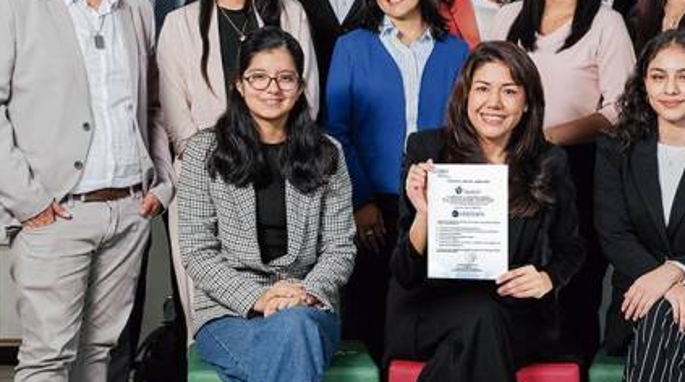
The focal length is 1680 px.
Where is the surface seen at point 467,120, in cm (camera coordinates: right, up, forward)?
(28, 16, 373)

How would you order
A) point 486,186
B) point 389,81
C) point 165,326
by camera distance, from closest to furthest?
1. point 486,186
2. point 389,81
3. point 165,326

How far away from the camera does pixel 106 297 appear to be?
4.01m

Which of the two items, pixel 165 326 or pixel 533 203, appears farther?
pixel 165 326

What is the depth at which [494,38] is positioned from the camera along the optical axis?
4.46 m

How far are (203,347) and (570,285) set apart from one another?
102 centimetres

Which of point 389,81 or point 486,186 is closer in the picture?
point 486,186

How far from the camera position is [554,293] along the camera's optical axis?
3.73m

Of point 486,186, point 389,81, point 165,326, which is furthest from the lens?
point 165,326

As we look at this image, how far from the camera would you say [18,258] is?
390 centimetres

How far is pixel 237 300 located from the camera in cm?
372

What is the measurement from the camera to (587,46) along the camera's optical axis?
13.7ft

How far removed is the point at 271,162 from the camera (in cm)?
382

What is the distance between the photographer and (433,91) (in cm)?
418

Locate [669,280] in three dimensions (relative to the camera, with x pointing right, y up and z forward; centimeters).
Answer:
(72, -20, 367)

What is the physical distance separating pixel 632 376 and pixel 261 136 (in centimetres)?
99

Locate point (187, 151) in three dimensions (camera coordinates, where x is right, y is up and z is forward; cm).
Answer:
(-35, 9, 386)

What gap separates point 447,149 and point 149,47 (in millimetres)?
863

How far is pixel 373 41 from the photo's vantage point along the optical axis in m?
4.24

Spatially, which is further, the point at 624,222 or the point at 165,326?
the point at 165,326

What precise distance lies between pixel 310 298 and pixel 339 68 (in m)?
0.77

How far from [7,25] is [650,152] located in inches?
58.3

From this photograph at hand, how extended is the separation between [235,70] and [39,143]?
21.6 inches
